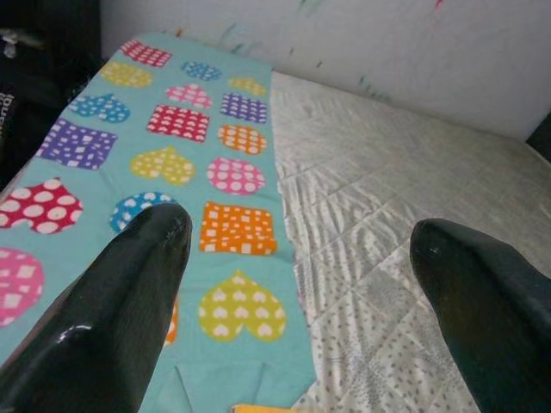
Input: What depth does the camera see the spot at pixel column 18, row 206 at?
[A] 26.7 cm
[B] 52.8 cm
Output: B
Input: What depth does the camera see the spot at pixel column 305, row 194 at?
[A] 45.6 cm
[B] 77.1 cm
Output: B
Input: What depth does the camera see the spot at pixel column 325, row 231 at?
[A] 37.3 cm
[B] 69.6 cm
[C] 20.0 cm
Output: B
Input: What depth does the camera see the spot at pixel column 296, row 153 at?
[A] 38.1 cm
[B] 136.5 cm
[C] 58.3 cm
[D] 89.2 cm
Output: D
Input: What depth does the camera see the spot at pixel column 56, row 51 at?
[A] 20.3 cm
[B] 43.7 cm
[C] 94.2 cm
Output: C
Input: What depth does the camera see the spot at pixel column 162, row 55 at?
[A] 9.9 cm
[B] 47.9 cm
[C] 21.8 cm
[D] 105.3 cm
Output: D
